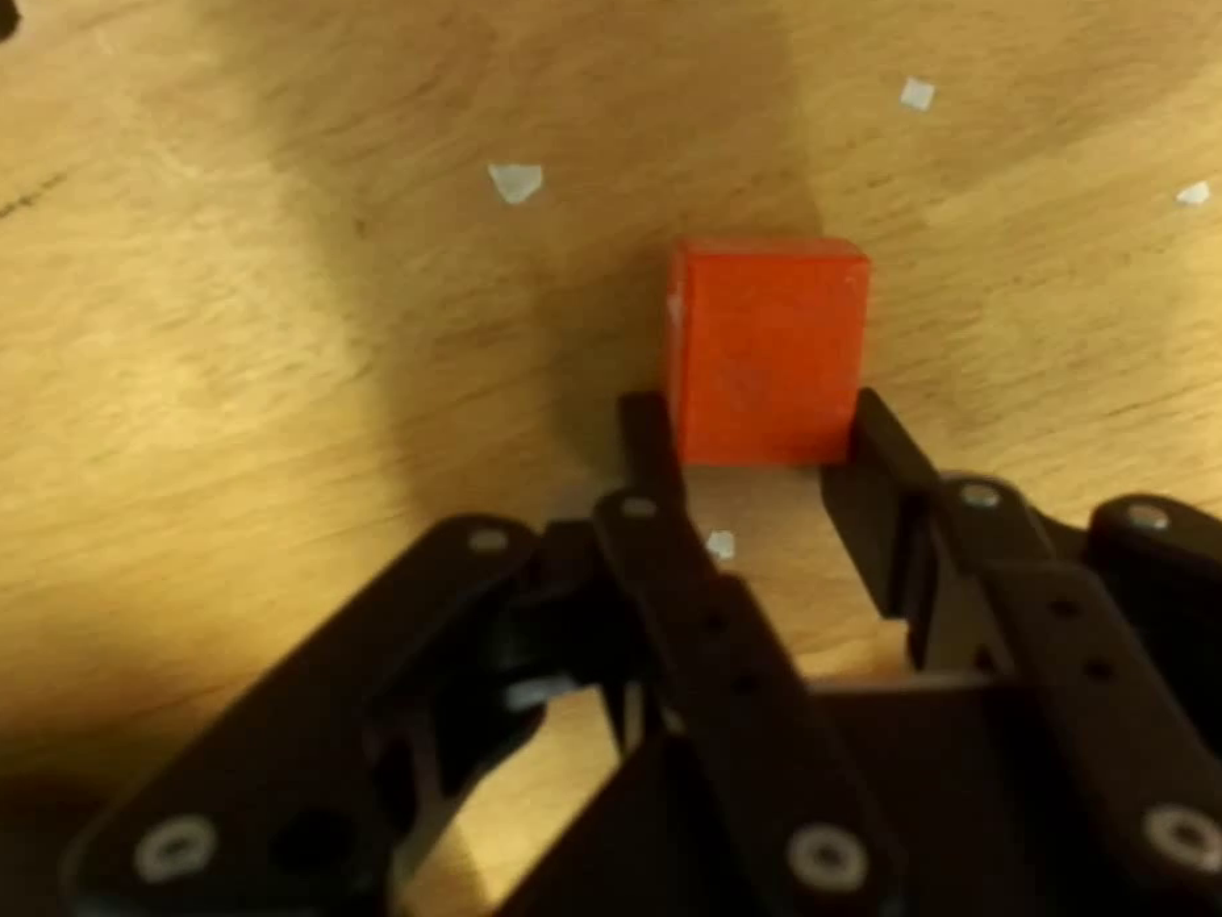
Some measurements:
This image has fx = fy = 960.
Query: Quick check: the small red block wider than 0.06 m? (Y/N)
Result: N
